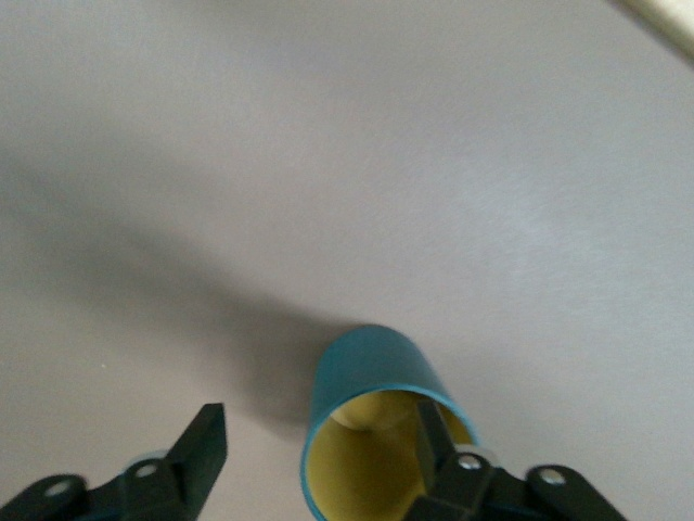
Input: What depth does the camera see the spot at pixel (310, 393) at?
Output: About 27.4 cm.
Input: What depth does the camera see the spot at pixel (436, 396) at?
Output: About 17.7 cm.
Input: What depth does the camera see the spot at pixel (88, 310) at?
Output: About 26.0 cm.
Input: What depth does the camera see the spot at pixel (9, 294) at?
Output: About 25.6 cm.
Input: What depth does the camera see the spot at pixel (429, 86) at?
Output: About 24.7 cm.
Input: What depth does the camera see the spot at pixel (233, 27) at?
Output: About 23.7 cm.
